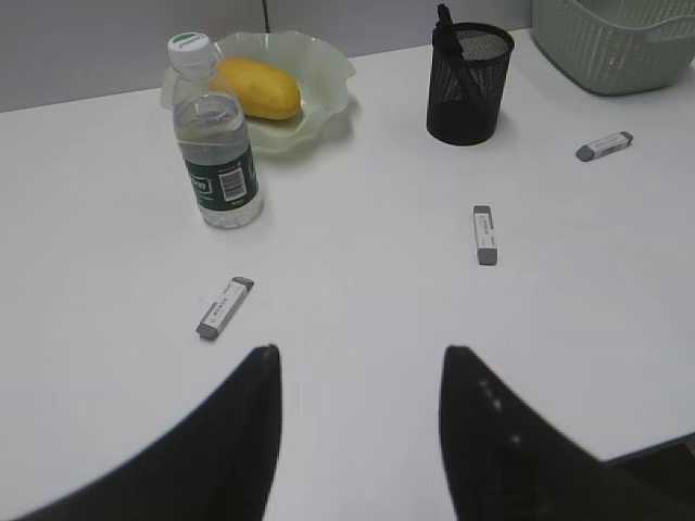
**Question:** Suppose you tipped the photo onto its side so its top edge faced right. Which of the bottle at (218, 152) or the erasers at (225, 307) would sit nearer the left edge?
**Answer:** the erasers

**Question:** If the robot turns its camera a little to the right, does the erasers at (225, 307) move toward the middle of the view?
**Answer:** no

**Question:** Suppose another picture is butted against this photo's left edge. Is the erasers at (225, 307) nearer that shared border than the opposite edge?
**Answer:** yes

